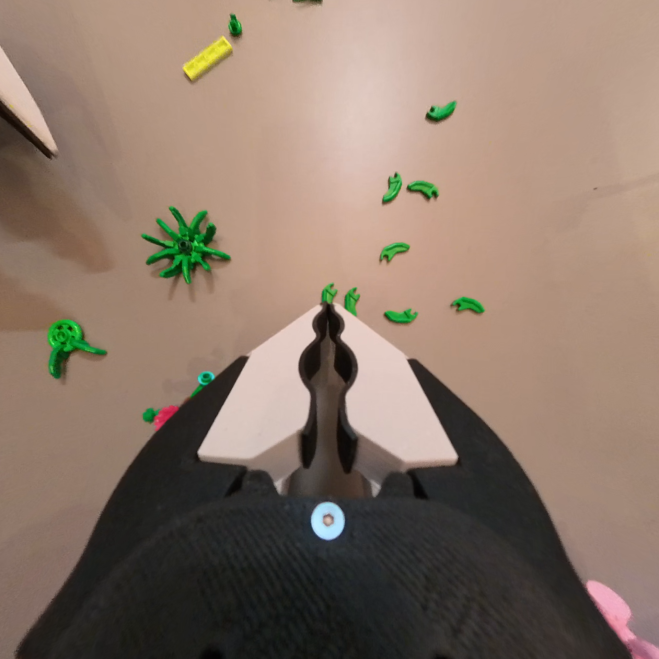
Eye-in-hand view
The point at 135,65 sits 6.7 in from the camera.
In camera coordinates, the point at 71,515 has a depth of 6.2 in.
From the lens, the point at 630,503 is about 6.4 in away.
